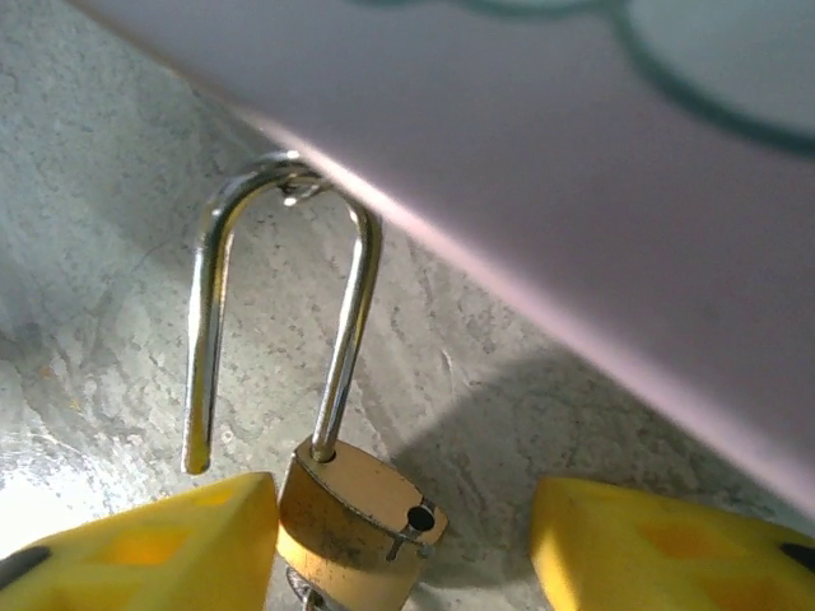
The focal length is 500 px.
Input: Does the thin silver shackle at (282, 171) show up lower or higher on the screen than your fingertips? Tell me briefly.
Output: The thin silver shackle at (282, 171) is higher in the image.
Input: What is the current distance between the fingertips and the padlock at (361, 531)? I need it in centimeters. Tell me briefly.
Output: 1.3 centimetres away.
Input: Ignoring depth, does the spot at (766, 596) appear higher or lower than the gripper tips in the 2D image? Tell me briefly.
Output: In the 2D image, the spot at (766, 596) appears lower than the gripper tips.
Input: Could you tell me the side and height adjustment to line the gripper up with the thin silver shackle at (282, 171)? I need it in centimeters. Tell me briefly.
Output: Go 1.7 centimetres to the left and 6.1 centimetres up.
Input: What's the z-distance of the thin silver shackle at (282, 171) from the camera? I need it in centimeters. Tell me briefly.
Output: Looks like 6.2 centimetres.
